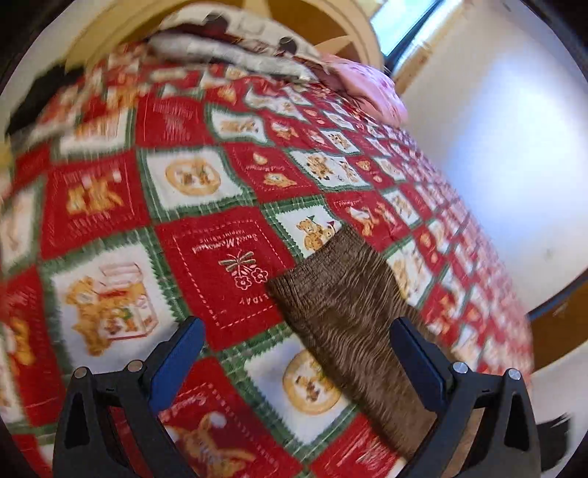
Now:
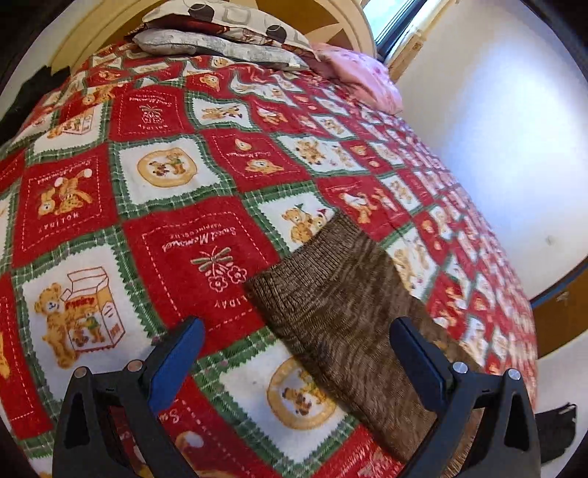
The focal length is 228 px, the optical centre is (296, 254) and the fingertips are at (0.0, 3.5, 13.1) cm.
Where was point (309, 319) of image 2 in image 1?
[321, 316]
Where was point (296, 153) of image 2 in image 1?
[306, 168]
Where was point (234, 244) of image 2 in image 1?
[256, 248]
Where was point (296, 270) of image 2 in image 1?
[310, 274]
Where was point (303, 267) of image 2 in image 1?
[315, 271]
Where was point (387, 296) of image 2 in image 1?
[386, 301]
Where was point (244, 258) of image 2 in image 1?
[265, 261]
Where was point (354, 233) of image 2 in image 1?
[358, 244]
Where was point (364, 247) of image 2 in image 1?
[367, 257]
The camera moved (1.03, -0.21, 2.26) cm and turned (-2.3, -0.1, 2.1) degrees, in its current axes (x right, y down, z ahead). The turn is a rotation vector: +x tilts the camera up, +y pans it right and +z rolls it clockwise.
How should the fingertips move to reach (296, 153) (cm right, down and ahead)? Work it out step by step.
Same point in image 1: (306, 168)
Lens distortion: small
Corrected for the turn = (306, 168) rotated by (2.3, 0.1, -2.1) degrees = (303, 157)
Disparity in x = 303 − 296 = 7 px, too small to triangulate
Depth by eye ≈ 24.8 cm
Right of the camera ≈ 0.0 cm
Down from the camera ≈ -11.8 cm
From the fingertips = (right, down, depth) − fingertips = (0.0, -11.8, 24.8) − (0.0, 3.5, 13.1) = (0.0, -15.3, 11.7) cm
Between the fingers? no
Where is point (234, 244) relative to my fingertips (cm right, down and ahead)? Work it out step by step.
Same point in image 1: (256, 248)
Lens distortion: small
Corrected for the turn = (256, 248) rotated by (2.3, 0.1, -2.1) degrees = (256, 240)
Disparity in x = 256 − 234 = 22 px
Pixels from centre = 256 − 296 = -40 px
Depth = (focal length × move right − pixels from centre × move ahead) / disparity = (228 × 1.03 − (-40) × 2.26) / 22 = (234.84 − (-90.4)) / 22 = 325.24 / 22 = 14.8 cm
Right of the camera = (x − centre x) × depth / focal length = (234 − 296) × 14.8 / 228 = -4.0 cm
Down from the camera = (y − centre y) × depth / focal length = (244 − 254) × 14.8 / 228 = -0.6 cm
From the fingertips = (right, down, depth) − fingertips = (-4.0, -0.6, 14.8) − (0.0, 3.5, 13.1) = (-4.0, -4.1, 1.7) cm
Between the fingers? no
